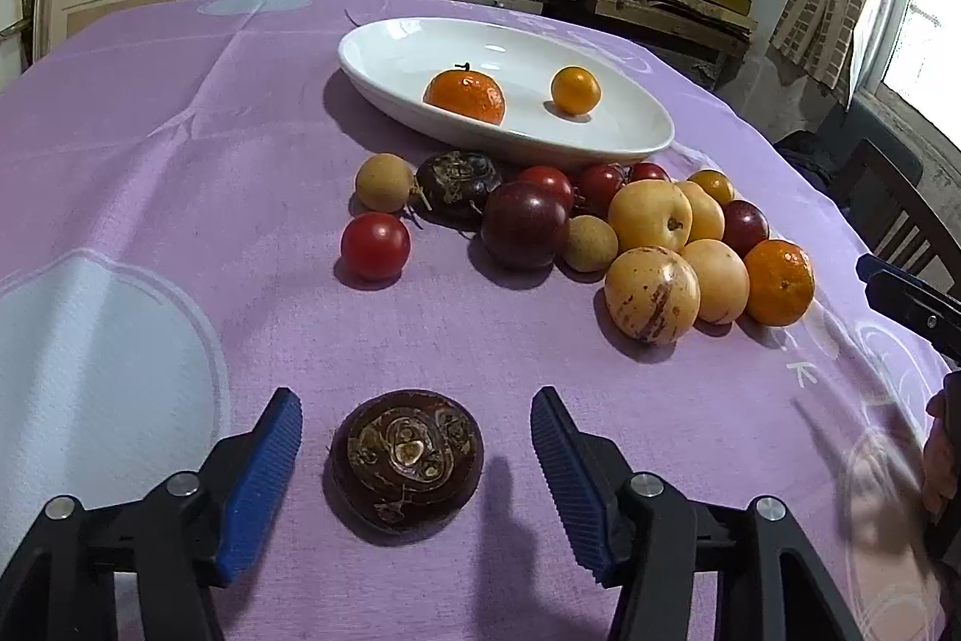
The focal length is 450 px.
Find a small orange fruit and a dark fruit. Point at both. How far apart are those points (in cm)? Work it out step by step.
Small orange fruit: pixel (782, 285), depth ≈ 17.8 cm
Dark fruit: pixel (525, 225), depth ≈ 18.1 cm
Gap in the image plane ≈ 14.5 cm
Depth gap = 18.1 - 17.8 = 0.3 cm
Straight-line distance = √(gap in the image plane² + depth gap²) = √(14.5² + 0.3²) = 14.5 cm
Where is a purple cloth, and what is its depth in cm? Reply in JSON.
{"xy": [95, 288], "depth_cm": 15.8}
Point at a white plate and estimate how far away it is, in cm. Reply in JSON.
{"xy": [389, 59], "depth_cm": 33.5}
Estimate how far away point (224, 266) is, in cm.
17.9
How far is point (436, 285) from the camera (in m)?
0.189
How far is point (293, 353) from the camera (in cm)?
15.6
